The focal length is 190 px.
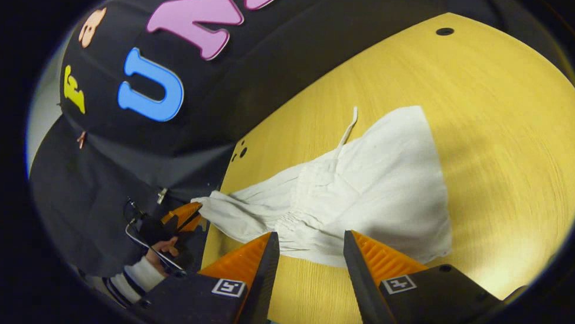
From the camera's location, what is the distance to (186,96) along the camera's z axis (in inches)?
23.17

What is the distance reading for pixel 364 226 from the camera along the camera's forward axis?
20.2 centimetres

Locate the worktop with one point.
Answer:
[489, 113]

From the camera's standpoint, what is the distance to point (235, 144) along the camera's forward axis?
0.99 meters

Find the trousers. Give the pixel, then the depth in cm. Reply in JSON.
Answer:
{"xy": [365, 190], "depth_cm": 23.4}

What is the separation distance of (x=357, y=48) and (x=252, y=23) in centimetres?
32.8

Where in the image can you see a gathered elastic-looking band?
(306, 196)

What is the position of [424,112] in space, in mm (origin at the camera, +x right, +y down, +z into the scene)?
(209, -86, 225)

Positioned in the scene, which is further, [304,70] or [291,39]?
[304,70]

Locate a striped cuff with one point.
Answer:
(137, 279)

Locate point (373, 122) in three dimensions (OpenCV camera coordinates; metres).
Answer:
(0.154, -0.081, 0.308)

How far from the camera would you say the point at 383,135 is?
0.825 feet

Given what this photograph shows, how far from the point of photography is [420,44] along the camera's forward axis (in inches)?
11.37

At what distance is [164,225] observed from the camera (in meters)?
0.34

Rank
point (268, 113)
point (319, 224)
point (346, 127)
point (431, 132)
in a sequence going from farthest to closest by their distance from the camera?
point (268, 113) → point (346, 127) → point (319, 224) → point (431, 132)

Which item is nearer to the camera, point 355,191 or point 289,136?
point 355,191

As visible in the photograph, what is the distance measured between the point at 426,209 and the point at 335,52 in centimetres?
54.7

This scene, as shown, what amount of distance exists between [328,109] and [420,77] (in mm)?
245

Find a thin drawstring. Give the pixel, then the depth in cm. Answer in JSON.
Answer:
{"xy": [355, 114], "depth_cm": 35.2}

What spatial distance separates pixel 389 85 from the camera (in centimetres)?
31.5

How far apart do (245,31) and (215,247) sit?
0.77m

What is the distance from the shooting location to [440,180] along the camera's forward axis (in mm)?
159
